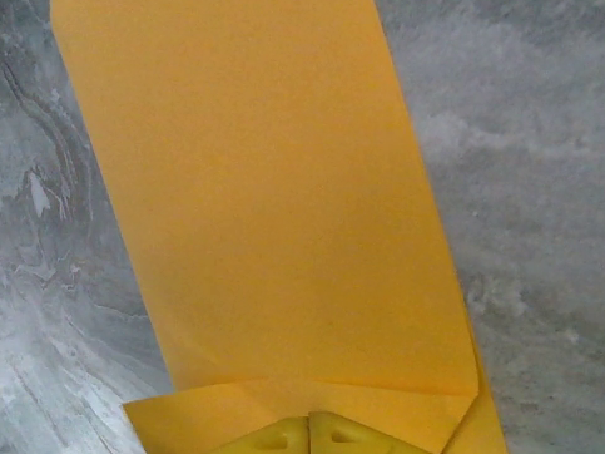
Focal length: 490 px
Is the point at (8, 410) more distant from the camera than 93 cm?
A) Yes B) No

B

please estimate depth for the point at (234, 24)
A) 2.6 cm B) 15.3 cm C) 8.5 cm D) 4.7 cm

C

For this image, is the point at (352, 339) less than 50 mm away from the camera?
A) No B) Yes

A

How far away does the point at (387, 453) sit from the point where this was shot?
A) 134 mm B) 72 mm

B

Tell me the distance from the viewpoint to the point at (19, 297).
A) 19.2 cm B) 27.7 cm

B

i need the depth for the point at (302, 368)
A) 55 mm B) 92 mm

B

